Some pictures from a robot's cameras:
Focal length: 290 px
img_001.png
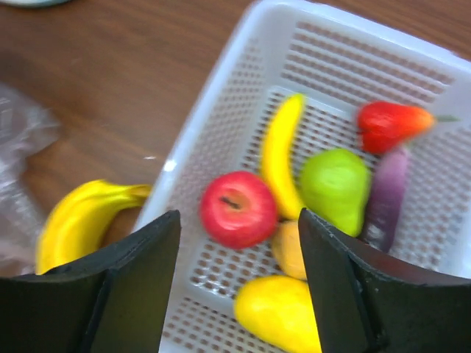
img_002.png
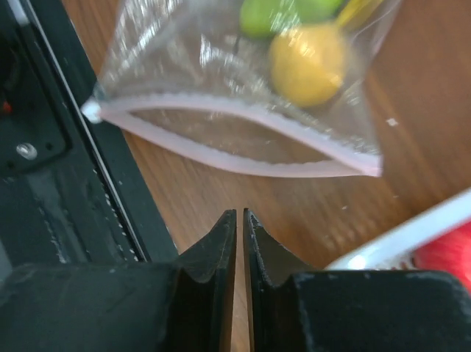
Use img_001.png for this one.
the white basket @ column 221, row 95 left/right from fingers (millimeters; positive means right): -18
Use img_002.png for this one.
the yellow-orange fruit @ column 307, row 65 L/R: right
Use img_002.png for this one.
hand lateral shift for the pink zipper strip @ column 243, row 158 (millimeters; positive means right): +3
